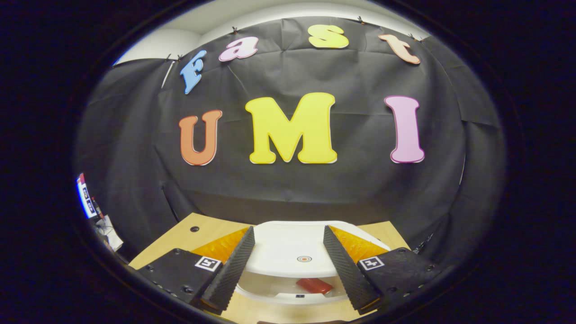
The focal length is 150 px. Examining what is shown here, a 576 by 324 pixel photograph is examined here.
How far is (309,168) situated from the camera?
1.798 feet

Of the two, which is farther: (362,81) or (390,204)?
(390,204)

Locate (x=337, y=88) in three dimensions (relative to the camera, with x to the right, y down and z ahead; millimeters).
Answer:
(182, -340, 453)

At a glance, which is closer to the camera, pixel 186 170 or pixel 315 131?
pixel 315 131

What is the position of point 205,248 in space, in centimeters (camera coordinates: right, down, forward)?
(-6.7, 7.4, 8.2)

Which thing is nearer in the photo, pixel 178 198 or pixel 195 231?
pixel 195 231

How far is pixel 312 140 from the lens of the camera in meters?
0.520

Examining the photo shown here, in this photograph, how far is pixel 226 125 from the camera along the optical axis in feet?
1.872

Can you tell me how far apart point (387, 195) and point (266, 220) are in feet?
1.853

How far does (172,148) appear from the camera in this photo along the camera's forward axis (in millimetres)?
645

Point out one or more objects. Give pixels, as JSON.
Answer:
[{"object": "lid", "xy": [292, 252]}, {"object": "bin", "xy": [270, 294]}]

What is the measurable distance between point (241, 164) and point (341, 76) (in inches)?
23.40

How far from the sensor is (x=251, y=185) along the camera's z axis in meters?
0.609

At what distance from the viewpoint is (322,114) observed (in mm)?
490

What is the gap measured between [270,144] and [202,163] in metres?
0.378

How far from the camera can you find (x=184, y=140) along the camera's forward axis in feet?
2.055

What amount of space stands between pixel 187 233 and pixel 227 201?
0.329 metres

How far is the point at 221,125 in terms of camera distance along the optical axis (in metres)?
0.575
